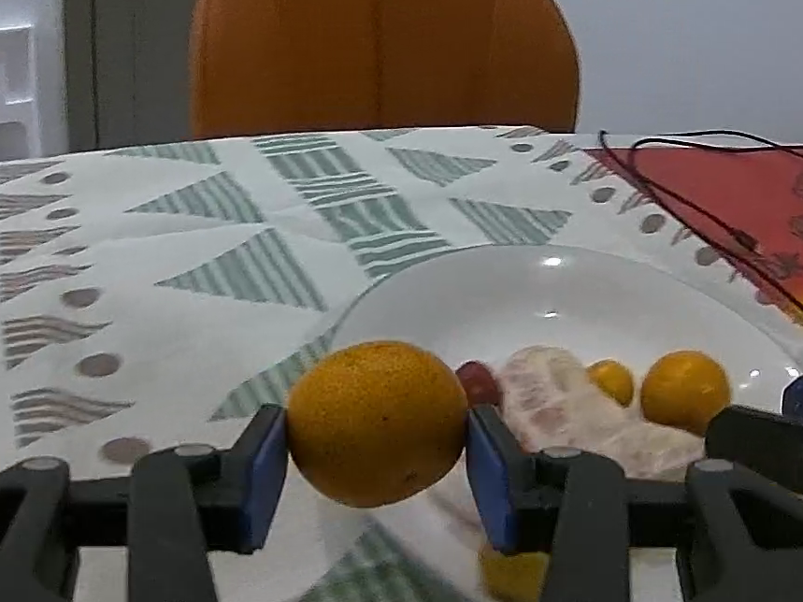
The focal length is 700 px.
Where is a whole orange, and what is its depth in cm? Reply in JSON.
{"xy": [375, 414], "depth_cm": 13.7}
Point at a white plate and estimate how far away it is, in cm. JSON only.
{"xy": [468, 304], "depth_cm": 29.4}
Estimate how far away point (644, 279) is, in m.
0.31
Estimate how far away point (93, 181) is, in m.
0.40
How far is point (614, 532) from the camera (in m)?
0.08
